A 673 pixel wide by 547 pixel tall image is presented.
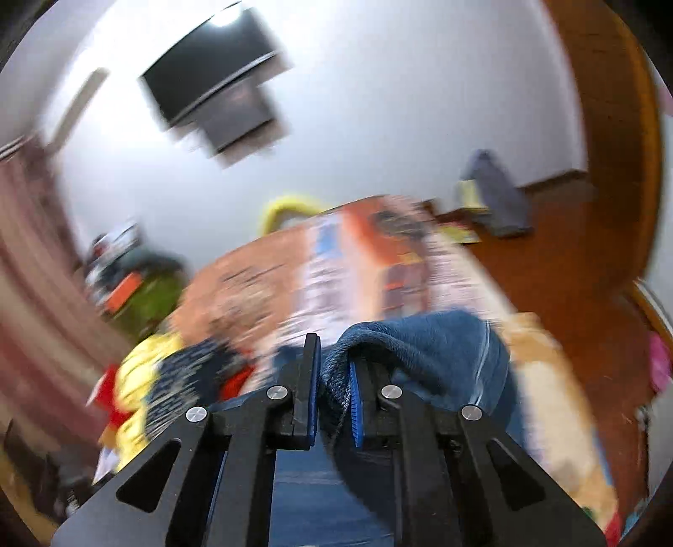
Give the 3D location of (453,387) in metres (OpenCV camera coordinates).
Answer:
(0.057, 0.049, 0.101)

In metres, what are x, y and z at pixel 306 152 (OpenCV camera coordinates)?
(-0.116, -0.680, 1.269)

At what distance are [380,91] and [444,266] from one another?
106.1 centimetres

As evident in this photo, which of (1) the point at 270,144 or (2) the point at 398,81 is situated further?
(1) the point at 270,144

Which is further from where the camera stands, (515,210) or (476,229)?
(476,229)

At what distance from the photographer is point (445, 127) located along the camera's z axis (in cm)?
113.8

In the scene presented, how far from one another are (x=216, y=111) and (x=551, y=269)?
180.1 cm

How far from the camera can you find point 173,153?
4.022ft

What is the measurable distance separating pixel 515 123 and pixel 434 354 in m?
1.722

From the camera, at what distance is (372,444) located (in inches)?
2.47

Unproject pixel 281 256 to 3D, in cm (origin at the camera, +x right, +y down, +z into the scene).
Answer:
(-14.3, -7.1, 77.9)

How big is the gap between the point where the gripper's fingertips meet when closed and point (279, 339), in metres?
0.433

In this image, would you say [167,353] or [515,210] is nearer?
[167,353]

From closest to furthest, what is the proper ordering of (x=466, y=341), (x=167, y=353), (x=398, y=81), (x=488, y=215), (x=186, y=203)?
1. (x=466, y=341)
2. (x=167, y=353)
3. (x=398, y=81)
4. (x=488, y=215)
5. (x=186, y=203)

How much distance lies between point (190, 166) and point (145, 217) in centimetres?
56.0

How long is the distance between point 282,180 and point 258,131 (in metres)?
0.318

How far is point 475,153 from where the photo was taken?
3.955 ft

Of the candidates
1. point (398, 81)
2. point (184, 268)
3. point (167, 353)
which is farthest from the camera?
point (184, 268)

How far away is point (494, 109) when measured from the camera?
102.0cm

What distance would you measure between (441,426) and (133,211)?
6.739ft

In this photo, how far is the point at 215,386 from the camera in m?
0.445

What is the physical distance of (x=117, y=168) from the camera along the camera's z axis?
1223mm

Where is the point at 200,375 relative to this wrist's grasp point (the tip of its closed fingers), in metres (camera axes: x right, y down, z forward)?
(-0.261, 0.159, 0.324)

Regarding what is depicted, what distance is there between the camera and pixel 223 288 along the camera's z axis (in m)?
0.727

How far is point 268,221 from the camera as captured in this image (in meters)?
1.505

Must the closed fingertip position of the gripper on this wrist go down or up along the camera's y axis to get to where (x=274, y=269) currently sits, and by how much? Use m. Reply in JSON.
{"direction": "up", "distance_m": 0.064}

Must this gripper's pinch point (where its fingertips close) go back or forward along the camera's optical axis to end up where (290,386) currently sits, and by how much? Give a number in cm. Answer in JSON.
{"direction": "back", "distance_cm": 4.6}
